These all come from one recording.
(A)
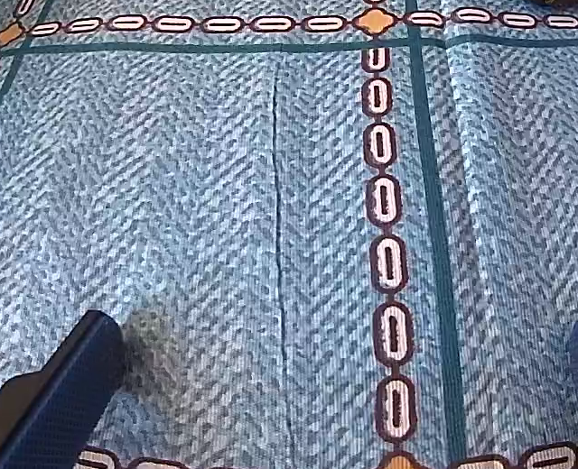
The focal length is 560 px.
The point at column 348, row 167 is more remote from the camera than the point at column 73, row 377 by 0.044 m.
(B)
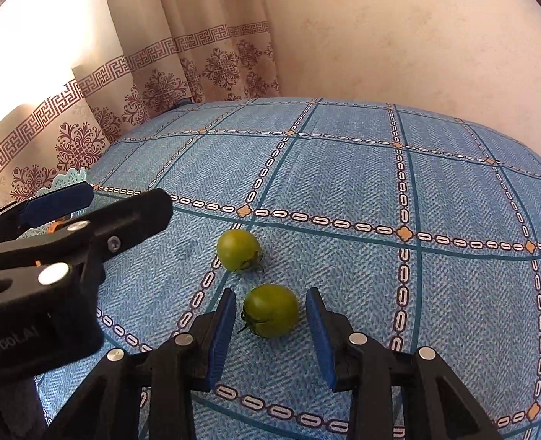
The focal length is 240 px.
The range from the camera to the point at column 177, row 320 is 0.138 m.
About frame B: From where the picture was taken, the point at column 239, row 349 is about 0.120 m away.
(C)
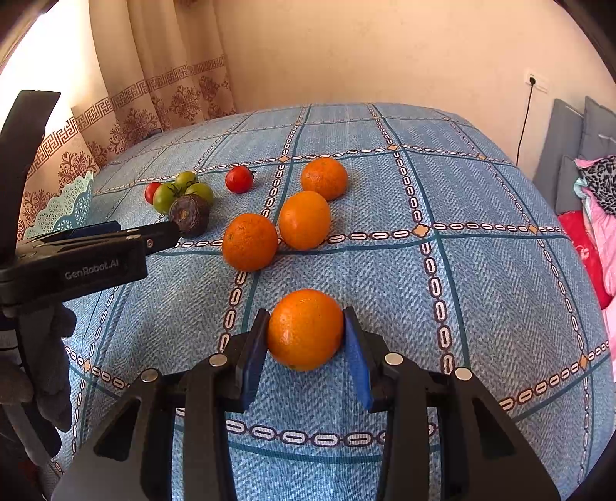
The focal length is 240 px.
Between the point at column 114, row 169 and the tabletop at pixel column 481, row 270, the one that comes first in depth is the tabletop at pixel column 481, row 270.
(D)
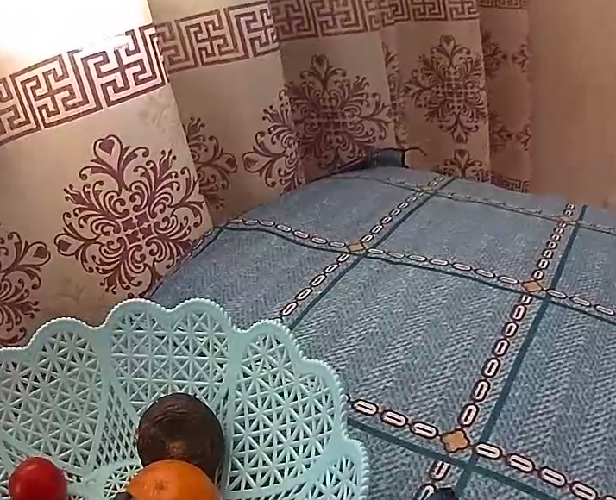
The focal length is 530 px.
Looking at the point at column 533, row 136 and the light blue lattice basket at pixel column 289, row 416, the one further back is the point at column 533, row 136.
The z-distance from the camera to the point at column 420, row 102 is 0.713 m.
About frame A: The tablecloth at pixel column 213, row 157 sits 0.142 m from the camera.
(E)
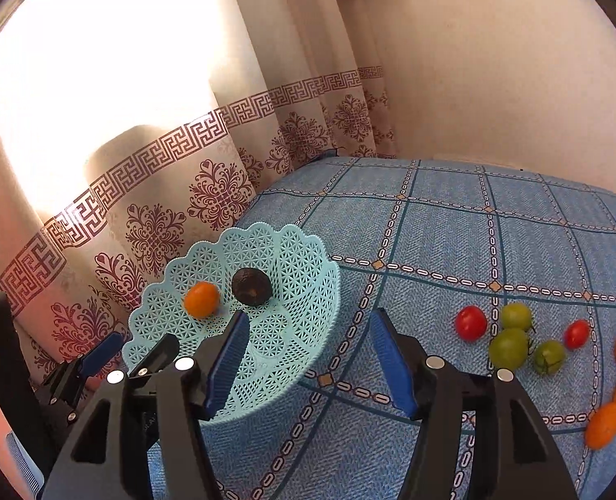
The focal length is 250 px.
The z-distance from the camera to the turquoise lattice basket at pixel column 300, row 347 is 0.204 m.
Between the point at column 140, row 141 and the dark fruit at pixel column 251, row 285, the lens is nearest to the dark fruit at pixel column 251, row 285.
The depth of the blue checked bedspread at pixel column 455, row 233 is 0.263 m.
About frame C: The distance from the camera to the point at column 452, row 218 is 0.163 m.
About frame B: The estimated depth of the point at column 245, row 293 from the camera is 0.145 m.
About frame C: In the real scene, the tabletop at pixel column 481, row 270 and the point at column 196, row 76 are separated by 1.201 m, point to point.
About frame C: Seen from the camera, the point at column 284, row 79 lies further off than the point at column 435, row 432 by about 0.793 m.
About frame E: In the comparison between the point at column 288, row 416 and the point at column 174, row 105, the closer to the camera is the point at column 288, row 416.
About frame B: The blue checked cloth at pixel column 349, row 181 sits 0.196 m from the camera.
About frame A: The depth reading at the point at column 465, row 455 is 0.102 m.
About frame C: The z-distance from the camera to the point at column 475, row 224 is 0.155 m.
